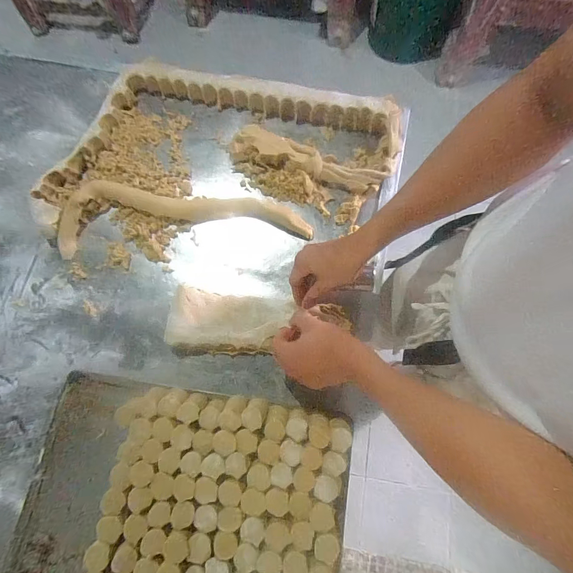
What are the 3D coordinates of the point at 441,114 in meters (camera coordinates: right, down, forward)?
(0.789, -0.874, 1.686)

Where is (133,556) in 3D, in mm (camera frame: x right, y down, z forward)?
(-193, 342, 419)

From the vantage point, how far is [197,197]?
61.2 centimetres

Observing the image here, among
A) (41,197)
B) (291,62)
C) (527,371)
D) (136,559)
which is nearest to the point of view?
(527,371)

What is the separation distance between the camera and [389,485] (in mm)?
1176

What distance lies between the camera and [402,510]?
115.4 centimetres

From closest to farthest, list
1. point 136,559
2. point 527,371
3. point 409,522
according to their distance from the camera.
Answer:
point 527,371 → point 136,559 → point 409,522

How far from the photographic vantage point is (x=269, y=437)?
0.458 metres

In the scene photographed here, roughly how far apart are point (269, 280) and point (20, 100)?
0.657 m

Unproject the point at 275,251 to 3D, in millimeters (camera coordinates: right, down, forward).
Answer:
(-20, -61, 586)

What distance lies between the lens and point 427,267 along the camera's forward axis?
0.499m

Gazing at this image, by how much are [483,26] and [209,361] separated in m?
1.780

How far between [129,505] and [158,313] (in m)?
0.272

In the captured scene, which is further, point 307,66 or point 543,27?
point 307,66

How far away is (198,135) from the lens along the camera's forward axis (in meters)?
0.667

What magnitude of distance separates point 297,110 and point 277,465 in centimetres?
62.2

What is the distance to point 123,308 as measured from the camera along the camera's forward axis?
1.846 ft

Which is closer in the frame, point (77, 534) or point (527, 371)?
point (527, 371)

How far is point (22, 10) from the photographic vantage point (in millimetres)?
1695

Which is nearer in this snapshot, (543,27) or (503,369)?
(503,369)

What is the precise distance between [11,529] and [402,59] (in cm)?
215.3

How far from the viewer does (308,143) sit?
640 mm

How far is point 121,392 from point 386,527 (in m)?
1.084
